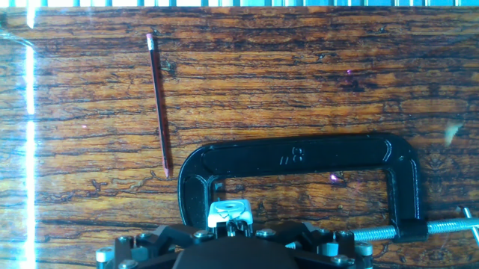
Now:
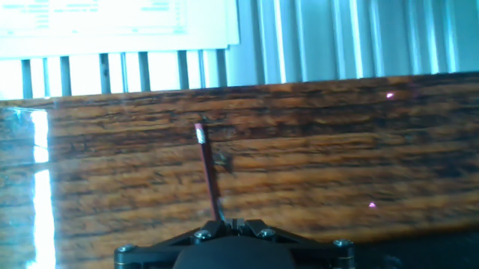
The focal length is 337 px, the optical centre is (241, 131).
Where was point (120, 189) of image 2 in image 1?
[83, 84]
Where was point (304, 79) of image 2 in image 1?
[240, 4]
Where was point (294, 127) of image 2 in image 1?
[229, 43]
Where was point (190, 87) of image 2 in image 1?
[145, 5]
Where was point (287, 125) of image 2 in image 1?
[224, 41]
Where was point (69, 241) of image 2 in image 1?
[38, 123]
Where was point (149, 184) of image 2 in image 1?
[106, 82]
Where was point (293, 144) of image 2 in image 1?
[227, 57]
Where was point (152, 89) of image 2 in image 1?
[113, 4]
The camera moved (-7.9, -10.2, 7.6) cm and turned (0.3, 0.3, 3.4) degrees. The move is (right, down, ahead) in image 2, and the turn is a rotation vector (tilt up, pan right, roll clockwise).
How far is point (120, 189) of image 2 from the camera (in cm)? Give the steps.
In image 1: (83, 84)
Lens distortion: small
Corrected for the turn = (83, 84) rotated by (-0.3, -0.3, -3.4) degrees = (78, 95)
Disparity in y = 95 − 189 = -94 px
Pixels from centre = 95 − 131 = -36 px
Depth = (focal length × move down − pixels from centre × move ahead) / disparity = (337 × (-10.2) − (-36) × 7.6) / (-94) = (-3437.4 − (-273.6)) / (-94) = -3163.8 / (-94) = 33.7 cm
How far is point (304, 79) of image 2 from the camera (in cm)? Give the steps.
In image 1: (240, 4)
Lens distortion: small
Corrected for the turn = (240, 4) rotated by (-0.3, -0.3, -3.4) degrees = (231, 6)
Disparity in x = 231 − 304 = -73 px
Pixels from centre = 231 − 241 = -10 px
Depth = (focal length × move right − pixels from centre × move ahead) / disparity = (337 × (-7.9) − (-10) × 7.6) / (-73) = (-2662.3 − (-76)) / (-73) = -2586.3 / (-73) = 35.4 cm
